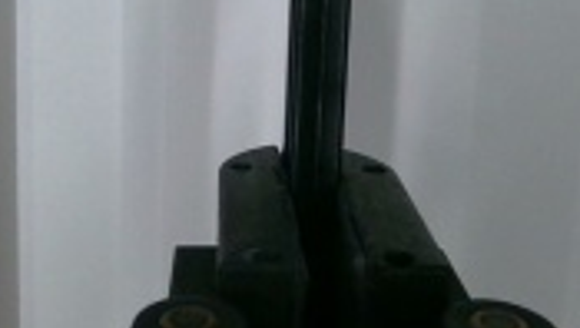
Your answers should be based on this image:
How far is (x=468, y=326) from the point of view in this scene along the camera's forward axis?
0.238ft

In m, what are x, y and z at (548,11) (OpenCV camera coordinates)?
(0.061, -0.036, 0.176)

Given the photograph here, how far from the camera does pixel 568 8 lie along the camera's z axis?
0.176 metres

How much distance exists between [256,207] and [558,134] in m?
0.116

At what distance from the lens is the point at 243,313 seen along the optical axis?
77 millimetres

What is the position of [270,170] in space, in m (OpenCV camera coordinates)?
(-0.003, 0.001, 0.106)

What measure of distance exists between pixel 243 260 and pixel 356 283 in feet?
0.040

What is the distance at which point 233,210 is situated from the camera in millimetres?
89

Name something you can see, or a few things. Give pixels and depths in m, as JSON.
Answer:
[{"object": "box lid", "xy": [538, 4], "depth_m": 0.175}]

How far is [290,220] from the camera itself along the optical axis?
0.087 metres

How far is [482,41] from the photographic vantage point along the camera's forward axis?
176mm

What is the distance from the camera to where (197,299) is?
0.074 m

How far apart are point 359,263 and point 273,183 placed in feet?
0.078

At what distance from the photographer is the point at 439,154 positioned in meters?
0.180
